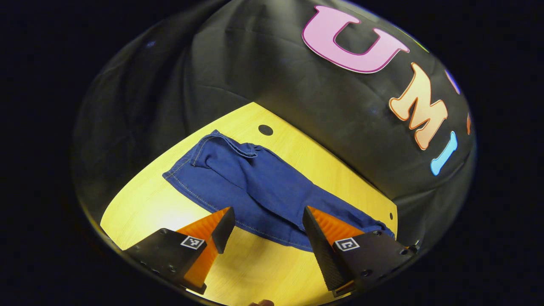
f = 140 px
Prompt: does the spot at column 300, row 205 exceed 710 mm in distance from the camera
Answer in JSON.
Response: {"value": false}

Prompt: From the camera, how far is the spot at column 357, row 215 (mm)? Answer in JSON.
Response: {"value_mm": 331}

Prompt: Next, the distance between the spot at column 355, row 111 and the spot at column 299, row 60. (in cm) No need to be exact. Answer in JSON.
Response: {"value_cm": 26}

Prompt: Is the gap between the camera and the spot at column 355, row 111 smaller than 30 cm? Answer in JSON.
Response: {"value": false}

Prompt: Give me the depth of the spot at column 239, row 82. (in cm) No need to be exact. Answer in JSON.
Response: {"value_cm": 48}

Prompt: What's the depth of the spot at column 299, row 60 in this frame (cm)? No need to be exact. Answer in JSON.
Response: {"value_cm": 33}

